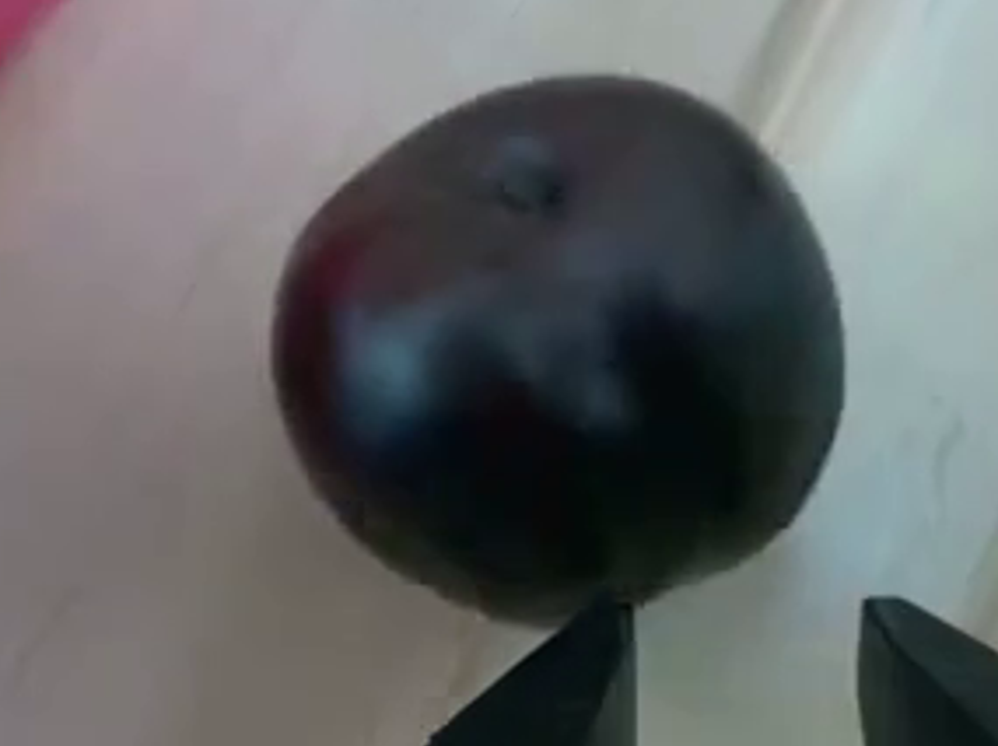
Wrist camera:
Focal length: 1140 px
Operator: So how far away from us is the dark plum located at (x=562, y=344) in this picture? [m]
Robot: 0.097 meters.
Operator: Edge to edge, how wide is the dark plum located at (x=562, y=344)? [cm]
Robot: 5.5 centimeters.
